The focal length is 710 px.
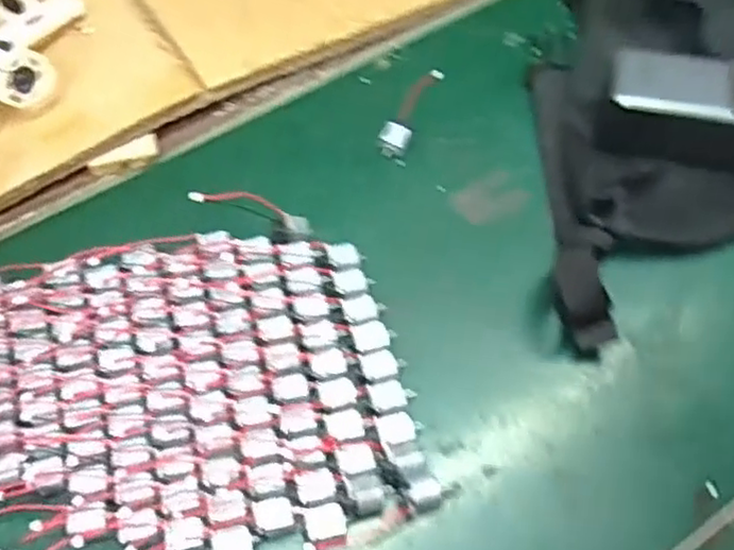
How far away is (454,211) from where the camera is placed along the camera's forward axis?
1.621 ft

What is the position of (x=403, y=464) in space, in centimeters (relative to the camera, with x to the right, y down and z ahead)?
(2.0, 10.3, 38.7)

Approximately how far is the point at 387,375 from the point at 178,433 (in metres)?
0.12

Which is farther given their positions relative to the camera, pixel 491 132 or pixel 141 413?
pixel 491 132

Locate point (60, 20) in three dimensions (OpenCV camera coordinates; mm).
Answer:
(-236, -196, 546)

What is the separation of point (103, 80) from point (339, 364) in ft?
0.90

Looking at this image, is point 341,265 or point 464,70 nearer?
point 341,265

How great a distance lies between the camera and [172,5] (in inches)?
21.93

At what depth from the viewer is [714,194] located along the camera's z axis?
492 mm

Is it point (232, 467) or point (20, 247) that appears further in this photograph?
point (20, 247)

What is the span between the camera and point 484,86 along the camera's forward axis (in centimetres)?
54.7

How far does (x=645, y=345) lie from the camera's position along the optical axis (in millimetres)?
443

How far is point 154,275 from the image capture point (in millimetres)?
447

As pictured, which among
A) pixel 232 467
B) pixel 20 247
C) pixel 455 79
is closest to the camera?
pixel 232 467

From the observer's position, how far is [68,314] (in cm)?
43.6

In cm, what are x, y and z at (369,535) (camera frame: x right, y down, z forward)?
(0.1, 13.9, 38.0)

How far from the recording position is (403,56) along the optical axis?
562 millimetres

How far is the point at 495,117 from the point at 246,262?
0.22m

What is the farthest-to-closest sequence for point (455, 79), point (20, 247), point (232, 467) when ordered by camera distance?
point (455, 79)
point (20, 247)
point (232, 467)

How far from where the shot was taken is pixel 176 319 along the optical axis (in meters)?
0.43

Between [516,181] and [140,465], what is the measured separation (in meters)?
0.31

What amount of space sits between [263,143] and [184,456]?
239 millimetres
